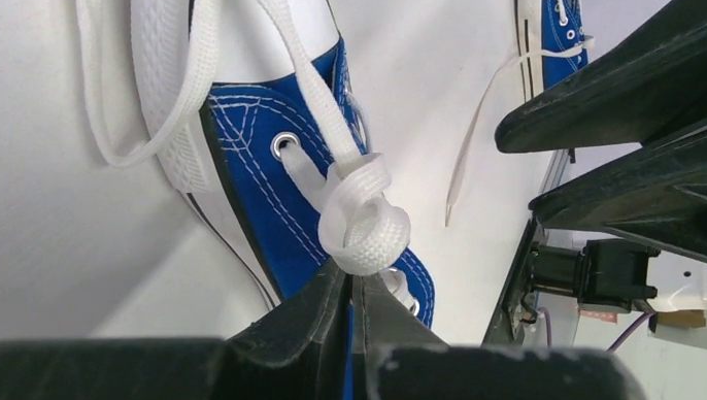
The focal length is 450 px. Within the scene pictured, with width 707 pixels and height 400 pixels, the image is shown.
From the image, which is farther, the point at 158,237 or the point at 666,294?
the point at 666,294

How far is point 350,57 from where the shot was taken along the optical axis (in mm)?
245

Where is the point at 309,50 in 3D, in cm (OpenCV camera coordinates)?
(-1.5, -5.2, 15.7)

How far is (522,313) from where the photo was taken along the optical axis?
565 millimetres

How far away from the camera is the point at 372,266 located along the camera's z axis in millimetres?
123

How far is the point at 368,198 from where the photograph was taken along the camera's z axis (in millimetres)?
129

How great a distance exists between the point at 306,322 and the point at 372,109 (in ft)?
0.64

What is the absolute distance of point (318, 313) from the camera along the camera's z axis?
0.09 meters

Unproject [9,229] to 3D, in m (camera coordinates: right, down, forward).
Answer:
(-0.095, 0.008, 0.125)

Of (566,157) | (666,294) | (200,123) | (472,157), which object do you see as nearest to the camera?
(200,123)

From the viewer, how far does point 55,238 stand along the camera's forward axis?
0.14 meters

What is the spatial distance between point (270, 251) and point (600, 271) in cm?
46.9

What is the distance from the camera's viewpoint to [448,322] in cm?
38.8

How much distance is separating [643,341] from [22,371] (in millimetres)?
2943

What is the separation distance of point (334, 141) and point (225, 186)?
0.144 feet

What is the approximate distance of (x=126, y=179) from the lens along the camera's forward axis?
0.495 ft

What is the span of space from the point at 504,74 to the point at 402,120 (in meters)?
0.21

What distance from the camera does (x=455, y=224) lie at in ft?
1.25

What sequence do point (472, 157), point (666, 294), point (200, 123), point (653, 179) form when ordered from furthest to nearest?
point (666, 294) → point (472, 157) → point (200, 123) → point (653, 179)

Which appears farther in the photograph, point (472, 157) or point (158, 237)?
point (472, 157)

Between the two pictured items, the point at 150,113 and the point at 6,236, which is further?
the point at 150,113

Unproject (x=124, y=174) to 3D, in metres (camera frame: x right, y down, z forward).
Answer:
(-0.076, -0.008, 0.150)

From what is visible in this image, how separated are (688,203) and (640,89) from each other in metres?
0.04
